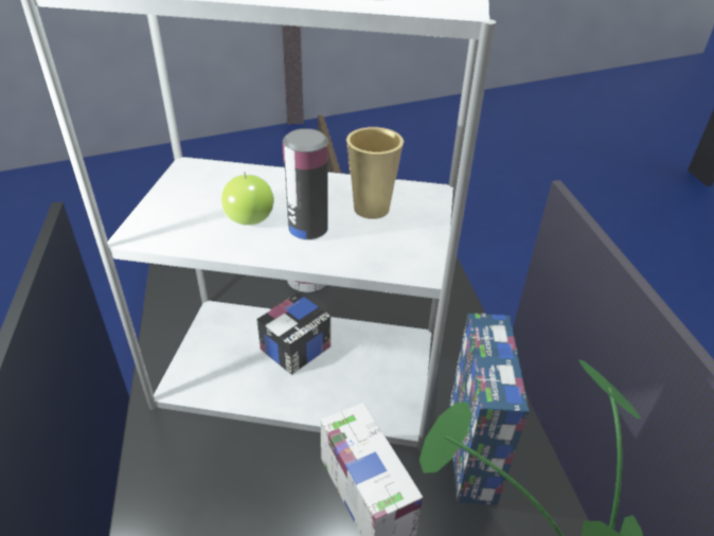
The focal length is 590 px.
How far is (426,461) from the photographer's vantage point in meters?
0.56

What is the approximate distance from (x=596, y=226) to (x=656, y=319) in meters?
0.25

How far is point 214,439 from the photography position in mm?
897

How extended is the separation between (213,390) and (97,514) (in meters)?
0.47

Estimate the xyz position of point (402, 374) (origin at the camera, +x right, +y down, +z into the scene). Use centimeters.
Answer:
(7.5, 17.8, 98.5)

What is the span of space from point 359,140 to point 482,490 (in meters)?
0.50

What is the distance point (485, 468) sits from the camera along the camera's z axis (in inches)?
30.32

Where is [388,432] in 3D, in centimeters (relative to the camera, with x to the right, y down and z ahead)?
(4.7, 25.0, 89.5)

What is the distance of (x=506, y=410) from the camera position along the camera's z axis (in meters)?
0.69

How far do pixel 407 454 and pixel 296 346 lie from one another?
23.9 centimetres

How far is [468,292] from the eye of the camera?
117.3cm

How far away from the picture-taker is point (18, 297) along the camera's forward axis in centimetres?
92.8

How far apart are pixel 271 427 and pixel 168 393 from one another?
176mm

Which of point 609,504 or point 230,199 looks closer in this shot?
point 230,199

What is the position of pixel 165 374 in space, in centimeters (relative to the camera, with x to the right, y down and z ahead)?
(-31.5, 17.5, 97.2)

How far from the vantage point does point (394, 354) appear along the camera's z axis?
102.0cm

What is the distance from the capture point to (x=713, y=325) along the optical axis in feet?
7.97

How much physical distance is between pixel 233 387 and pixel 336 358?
0.18 m

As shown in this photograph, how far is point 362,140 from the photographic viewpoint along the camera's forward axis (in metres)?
0.79
